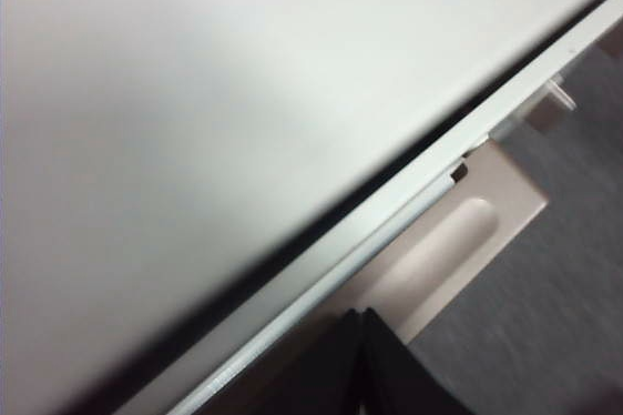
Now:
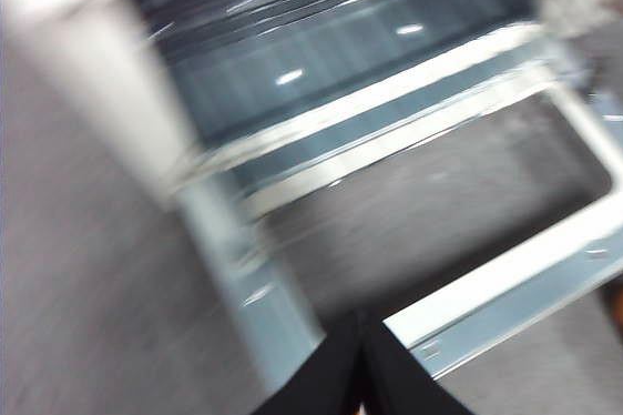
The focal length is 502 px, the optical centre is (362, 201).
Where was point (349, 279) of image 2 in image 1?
out of view
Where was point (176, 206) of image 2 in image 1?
out of view
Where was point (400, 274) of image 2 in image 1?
out of view
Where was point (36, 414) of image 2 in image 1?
out of view
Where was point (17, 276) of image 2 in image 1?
out of view
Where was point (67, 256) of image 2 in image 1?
out of view
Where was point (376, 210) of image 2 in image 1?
hidden
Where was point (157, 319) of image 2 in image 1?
out of view
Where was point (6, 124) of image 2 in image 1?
out of view
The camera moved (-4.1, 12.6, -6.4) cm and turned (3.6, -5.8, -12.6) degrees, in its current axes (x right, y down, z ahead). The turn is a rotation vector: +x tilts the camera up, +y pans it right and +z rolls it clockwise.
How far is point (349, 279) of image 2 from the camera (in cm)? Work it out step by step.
In image 1: out of view, so can't triangulate
Estimated depth ~ 33.3 cm
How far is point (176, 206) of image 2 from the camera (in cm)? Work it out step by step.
In image 1: out of view, so can't triangulate
Estimated depth ~ 34.0 cm
